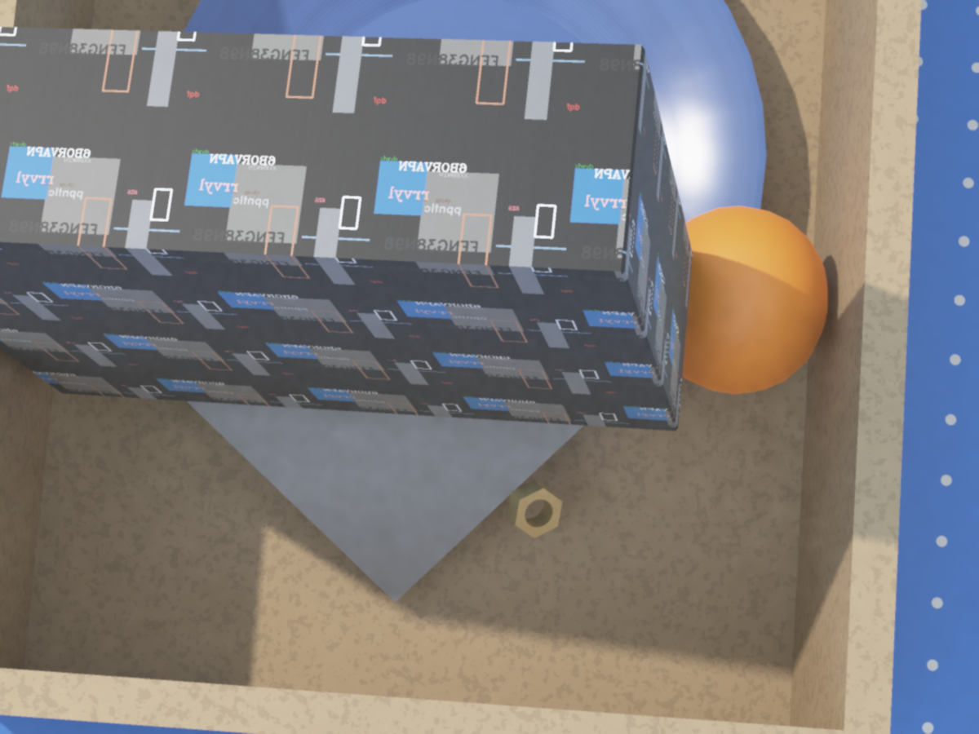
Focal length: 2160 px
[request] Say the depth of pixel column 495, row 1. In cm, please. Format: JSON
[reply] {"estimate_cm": 80.2}
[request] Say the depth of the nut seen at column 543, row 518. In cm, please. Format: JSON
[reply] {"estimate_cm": 75.2}
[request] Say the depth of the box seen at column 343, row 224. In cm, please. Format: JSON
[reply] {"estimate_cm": 55.5}
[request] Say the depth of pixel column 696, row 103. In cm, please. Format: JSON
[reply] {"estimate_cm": 78.6}
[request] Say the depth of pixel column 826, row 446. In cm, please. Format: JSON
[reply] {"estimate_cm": 72.4}
